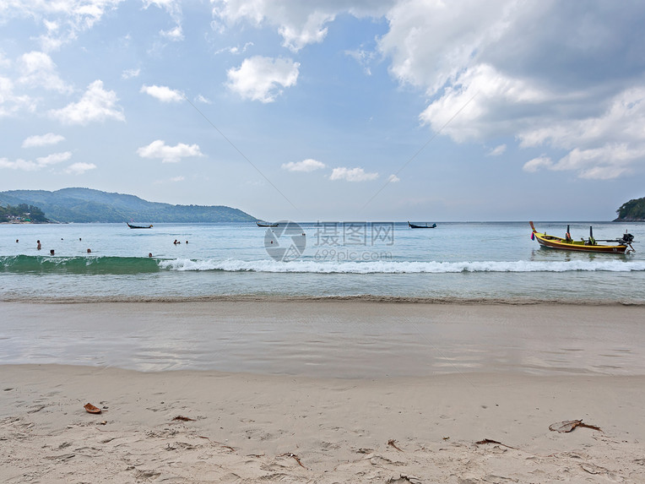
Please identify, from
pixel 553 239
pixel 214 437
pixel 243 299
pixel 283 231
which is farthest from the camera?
pixel 283 231

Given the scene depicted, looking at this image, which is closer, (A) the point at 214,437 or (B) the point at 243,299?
(A) the point at 214,437

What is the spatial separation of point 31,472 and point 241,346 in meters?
3.91

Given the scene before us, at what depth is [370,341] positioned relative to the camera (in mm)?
6563

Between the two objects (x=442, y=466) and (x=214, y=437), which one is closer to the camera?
(x=442, y=466)

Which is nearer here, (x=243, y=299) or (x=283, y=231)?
(x=243, y=299)

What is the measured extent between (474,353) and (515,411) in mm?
2233

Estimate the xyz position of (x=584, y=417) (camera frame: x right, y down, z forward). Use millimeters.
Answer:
(2774, 1860, 3529)

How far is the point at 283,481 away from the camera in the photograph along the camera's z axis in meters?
2.38

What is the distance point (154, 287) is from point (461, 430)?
12.5m

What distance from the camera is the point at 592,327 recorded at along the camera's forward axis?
7.47 metres

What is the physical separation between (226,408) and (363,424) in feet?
5.11

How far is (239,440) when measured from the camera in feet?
10.3

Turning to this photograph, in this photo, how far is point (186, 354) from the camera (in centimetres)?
593

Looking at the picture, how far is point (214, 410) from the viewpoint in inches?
149

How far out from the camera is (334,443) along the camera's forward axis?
3042 mm

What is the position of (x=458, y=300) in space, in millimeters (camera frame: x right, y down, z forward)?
(4186, 1794, 10314)

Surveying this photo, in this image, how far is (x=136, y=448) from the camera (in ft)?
9.43

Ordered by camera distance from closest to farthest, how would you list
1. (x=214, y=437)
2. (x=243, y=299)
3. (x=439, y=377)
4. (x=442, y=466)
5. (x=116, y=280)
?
(x=442, y=466) → (x=214, y=437) → (x=439, y=377) → (x=243, y=299) → (x=116, y=280)

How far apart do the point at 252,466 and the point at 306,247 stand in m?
33.3

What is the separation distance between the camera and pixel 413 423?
3.45m

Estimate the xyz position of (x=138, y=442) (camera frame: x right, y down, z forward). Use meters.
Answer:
(-1.62, 1.77, 3.02)

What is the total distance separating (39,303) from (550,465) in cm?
1289
